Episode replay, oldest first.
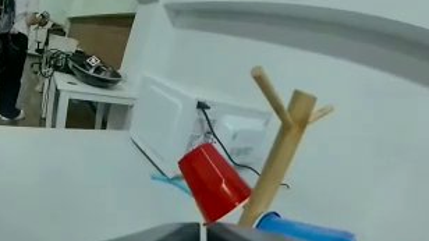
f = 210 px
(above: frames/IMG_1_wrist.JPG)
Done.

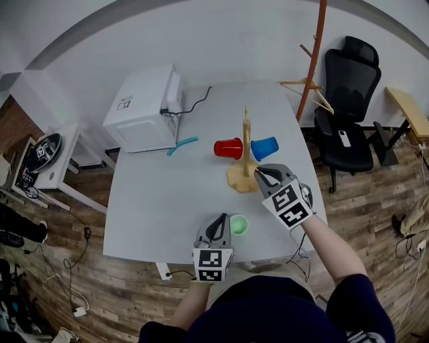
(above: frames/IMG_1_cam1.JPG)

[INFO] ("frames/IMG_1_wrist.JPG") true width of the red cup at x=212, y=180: 5 cm
